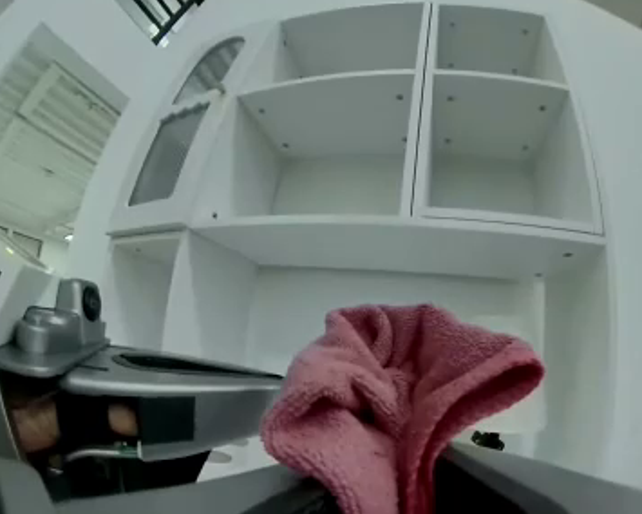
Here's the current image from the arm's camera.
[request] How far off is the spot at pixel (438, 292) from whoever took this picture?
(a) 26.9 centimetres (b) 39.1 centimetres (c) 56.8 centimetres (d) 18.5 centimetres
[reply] (c) 56.8 centimetres
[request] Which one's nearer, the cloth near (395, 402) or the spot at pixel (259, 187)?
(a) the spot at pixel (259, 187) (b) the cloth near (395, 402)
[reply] (b) the cloth near (395, 402)
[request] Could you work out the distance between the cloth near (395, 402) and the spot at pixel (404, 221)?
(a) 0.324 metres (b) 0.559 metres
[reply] (a) 0.324 metres
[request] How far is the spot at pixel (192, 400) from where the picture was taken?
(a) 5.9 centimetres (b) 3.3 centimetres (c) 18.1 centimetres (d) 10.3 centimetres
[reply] (d) 10.3 centimetres
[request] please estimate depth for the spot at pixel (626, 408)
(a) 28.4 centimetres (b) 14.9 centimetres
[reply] (a) 28.4 centimetres
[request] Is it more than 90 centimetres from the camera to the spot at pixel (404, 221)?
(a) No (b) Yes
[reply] (a) No
